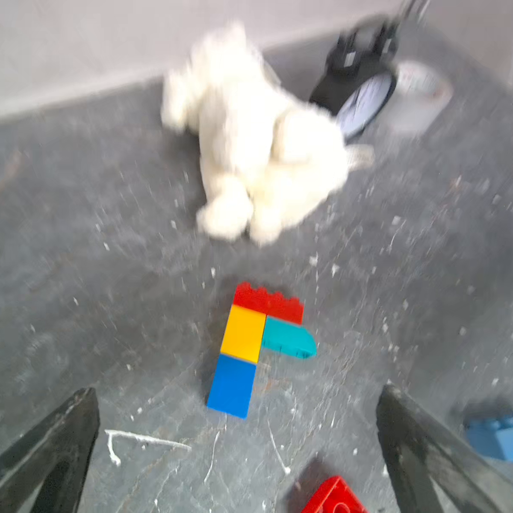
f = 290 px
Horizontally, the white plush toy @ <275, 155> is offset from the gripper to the right.
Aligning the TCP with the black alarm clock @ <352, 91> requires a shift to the right.
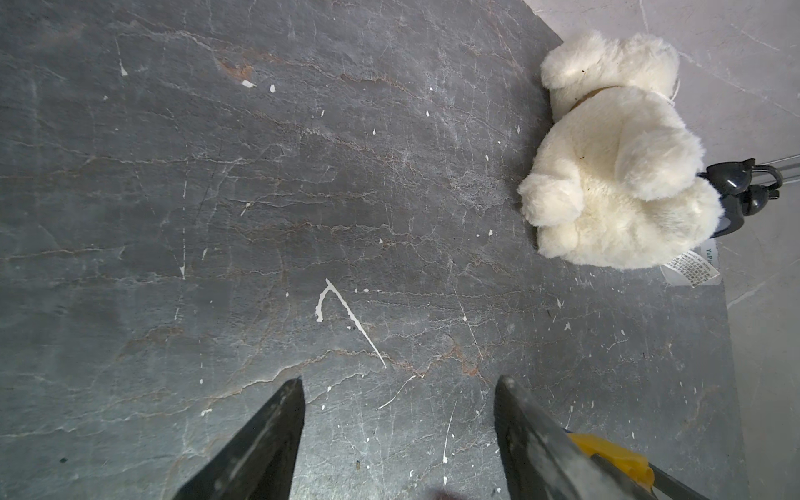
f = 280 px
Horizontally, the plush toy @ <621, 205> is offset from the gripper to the right.
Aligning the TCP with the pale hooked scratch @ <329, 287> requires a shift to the left.
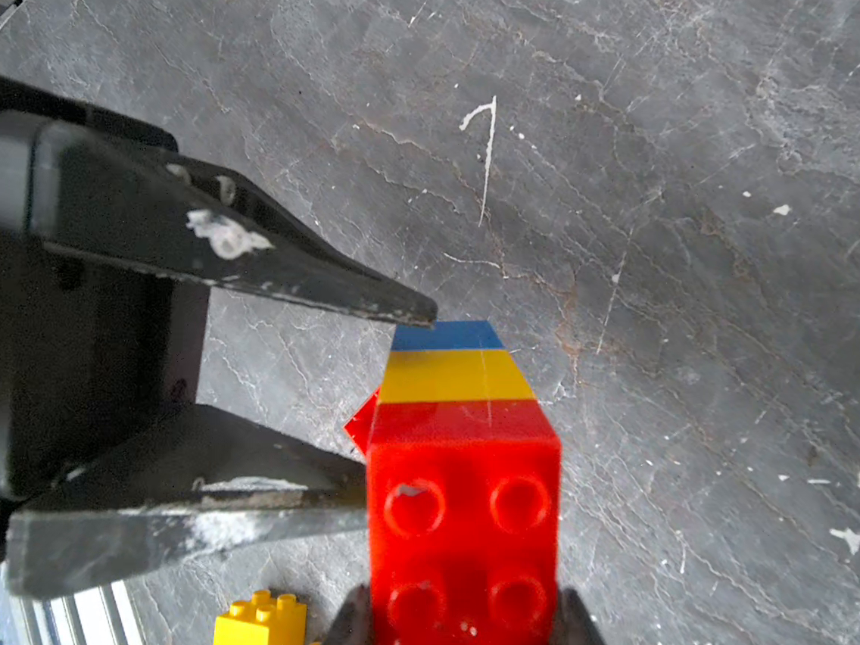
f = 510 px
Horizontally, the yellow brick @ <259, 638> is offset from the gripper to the left.
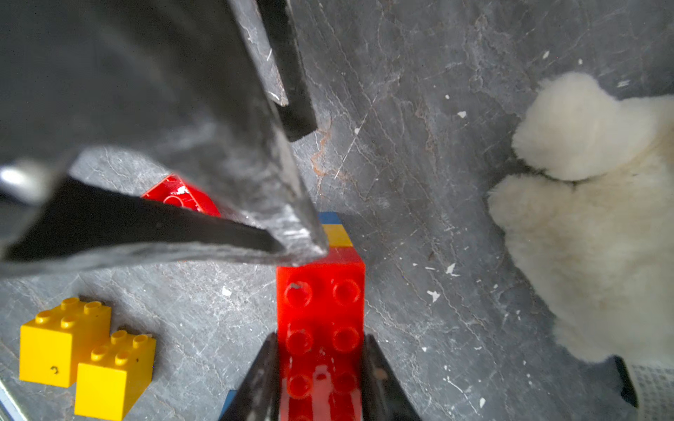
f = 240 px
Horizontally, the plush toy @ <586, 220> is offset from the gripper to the right.
